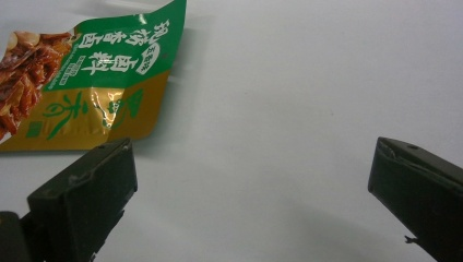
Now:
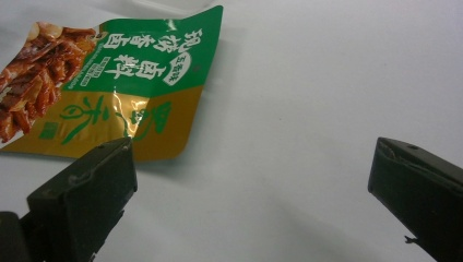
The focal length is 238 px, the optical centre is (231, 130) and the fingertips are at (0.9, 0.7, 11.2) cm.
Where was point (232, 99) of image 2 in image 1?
[201, 82]
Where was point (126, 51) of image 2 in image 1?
[99, 49]
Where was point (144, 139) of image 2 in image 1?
[121, 124]
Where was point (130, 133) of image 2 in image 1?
[108, 122]
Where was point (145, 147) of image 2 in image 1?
[122, 131]
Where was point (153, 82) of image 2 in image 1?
[127, 74]
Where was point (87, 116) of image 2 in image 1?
[68, 111]
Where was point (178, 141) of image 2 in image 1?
[149, 121]
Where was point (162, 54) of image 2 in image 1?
[133, 47]
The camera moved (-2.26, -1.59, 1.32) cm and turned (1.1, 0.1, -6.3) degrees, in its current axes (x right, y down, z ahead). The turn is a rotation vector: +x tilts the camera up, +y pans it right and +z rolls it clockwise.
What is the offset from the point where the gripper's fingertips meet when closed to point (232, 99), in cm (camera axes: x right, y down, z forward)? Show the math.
Same point in image 1: (201, 82)
Lens distortion: small
Corrected for the turn = (201, 82) rotated by (-1.1, -0.1, 6.3) degrees = (206, 84)
Parallax in x = 206 - 232 = -26 px
Pixels from centre = 206 - 231 = -25 px
Depth = (focal length * move right - pixels from centre * move ahead) / parallax = (238 * (-2.26) - (-25) * 1.32) / (-26) = (-537.88 - (-33)) / (-26) = -504.88 / (-26) = 19.4 cm
Right of the camera = (x - centre x) * depth / focal length = (232 - 231) * 19.4 / 238 = 0.1 cm
Down from the camera = (y - centre y) * depth / focal length = (99 - 130) * 19.4 / 238 = -2.5 cm
Offset = (right, down, depth) - fingertips = (0.1, -2.5, 19.4) - (0.9, 0.7, 11.2) = (-0.8, -3.2, 8.2) cm
Would closing now pinch that exact spot? no
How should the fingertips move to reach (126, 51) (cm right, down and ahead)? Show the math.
Same point in image 1: (99, 49)
Lens distortion: small
Corrected for the turn = (99, 49) rotated by (-1.1, -0.1, 6.3) degrees = (109, 40)
Parallax in x = 109 - 126 = -17 px
Pixels from centre = 109 - 231 = -122 px
Depth = (focal length * move right - pixels from centre * move ahead) / parallax = (238 * (-2.26) - (-122) * 1.32) / (-17) = (-537.88 - (-161.04)) / (-17) = -376.84 / (-17) = 22.2 cm
Right of the camera = (x - centre x) * depth / focal length = (126 - 231) * 22.2 / 238 = -9.8 cm
Down from the camera = (y - centre y) * depth / focal length = (51 - 130) * 22.2 / 238 = -7.4 cm
Offset = (right, down, depth) - fingertips = (-9.8, -7.4, 22.2) - (0.9, 0.7, 11.2) = (-10.7, -8.1, 11.0) cm
Would closing now pinch that exact spot? no
